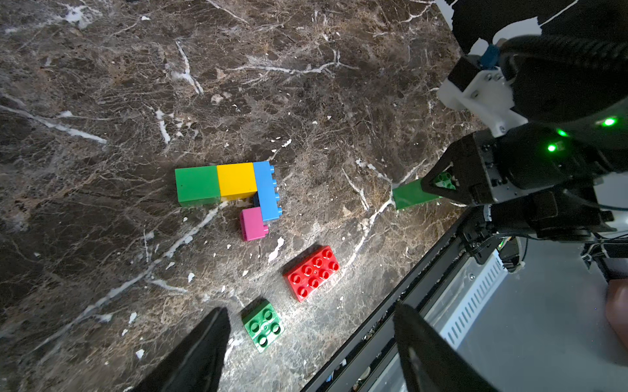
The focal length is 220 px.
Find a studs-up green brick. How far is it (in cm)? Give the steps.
Position in the image: (262, 323)
Edges: (251, 311), (274, 340)
Span in the image = sqrt((274 - 251)^2 + (340 - 311)^2) = 37 px
Real span ≈ 3.7 cm
Distance = focal length * real span / span in the image = 220 * 3.7 / 37 = 22.0 cm
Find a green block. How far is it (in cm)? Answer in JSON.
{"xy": [197, 180], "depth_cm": 22.2}
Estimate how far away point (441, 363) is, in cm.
6.4
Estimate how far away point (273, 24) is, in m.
0.344
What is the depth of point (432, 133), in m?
0.433
